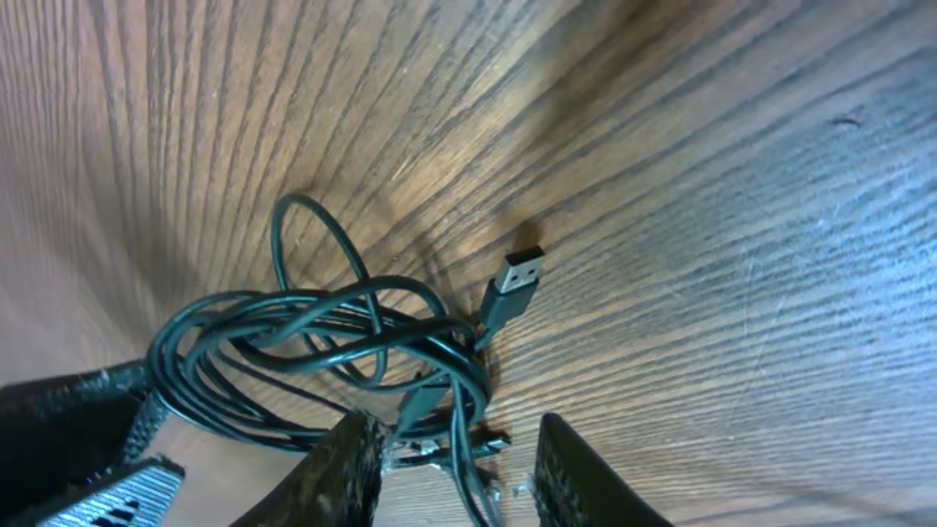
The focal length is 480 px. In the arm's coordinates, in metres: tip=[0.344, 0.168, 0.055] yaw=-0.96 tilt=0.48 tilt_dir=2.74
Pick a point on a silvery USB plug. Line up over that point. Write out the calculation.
Silvery USB plug: pixel (520, 274)
Where the gripper would land: (553, 257)
Error right in the picture ≈ -0.007 m
Error up in the picture ≈ -0.003 m
Picture right, in the arm's axes = (cos(yaw), sin(yaw)) = (cos(-0.96), sin(-0.96)) = (0.574, -0.819)
Picture up, in the arm's axes = (-sin(yaw), cos(yaw)) = (0.819, 0.574)
Move = error right * picture right + error up * picture up = -0.007 * (0.574, -0.819) + (-0.003) * (0.819, 0.574) = (-0.006, 0.004) m
Goal = tip + move = (0.344, 0.168) + (-0.006, 0.004) = (0.338, 0.172) m
Distance to move = sqrt((-0.006)^2 + 0.004^2) = 0.007 m
Lined up before the move (within 0.02 m)? 0.007 < 0.02, so yes
